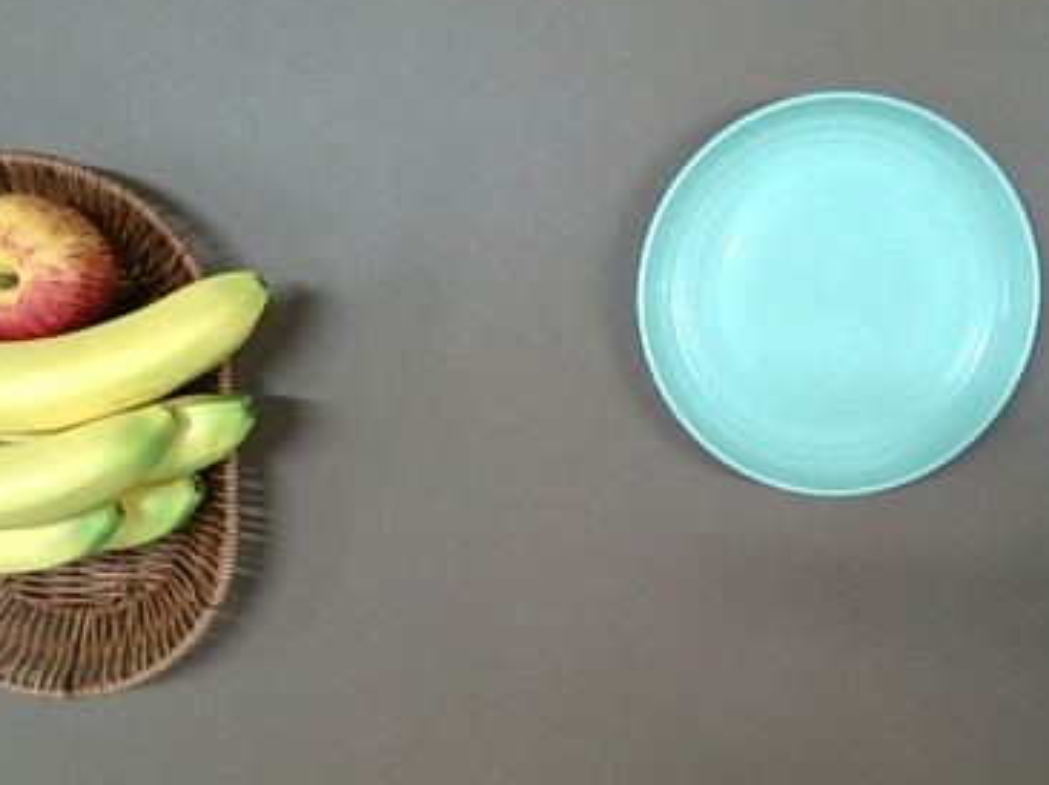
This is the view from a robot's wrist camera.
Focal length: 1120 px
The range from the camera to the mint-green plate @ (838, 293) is 0.571 m.
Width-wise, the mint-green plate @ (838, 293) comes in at 0.200 m.
